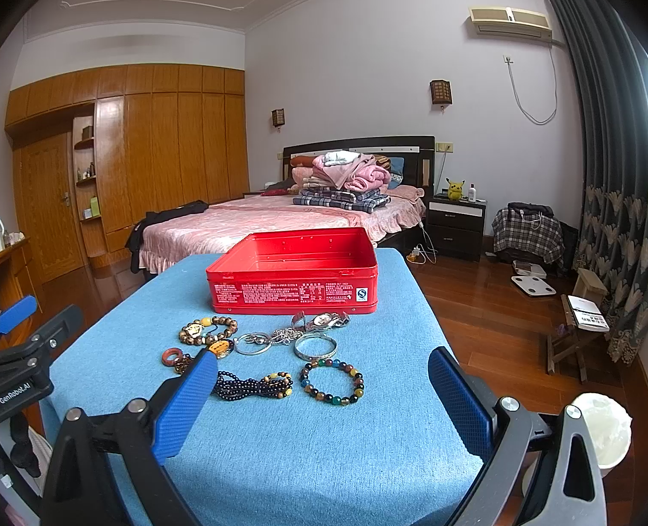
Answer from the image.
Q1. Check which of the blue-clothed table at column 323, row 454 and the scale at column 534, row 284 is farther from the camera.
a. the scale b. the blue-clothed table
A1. a

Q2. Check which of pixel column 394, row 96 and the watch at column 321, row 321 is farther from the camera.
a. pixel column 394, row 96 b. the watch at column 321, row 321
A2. a

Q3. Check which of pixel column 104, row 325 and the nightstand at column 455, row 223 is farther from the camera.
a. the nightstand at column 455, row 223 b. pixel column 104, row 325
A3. a

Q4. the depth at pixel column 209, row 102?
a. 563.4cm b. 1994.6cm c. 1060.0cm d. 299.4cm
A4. d

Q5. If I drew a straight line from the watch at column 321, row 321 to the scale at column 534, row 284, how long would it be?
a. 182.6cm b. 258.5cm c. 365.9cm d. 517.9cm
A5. a

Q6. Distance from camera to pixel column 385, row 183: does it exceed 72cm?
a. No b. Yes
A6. b

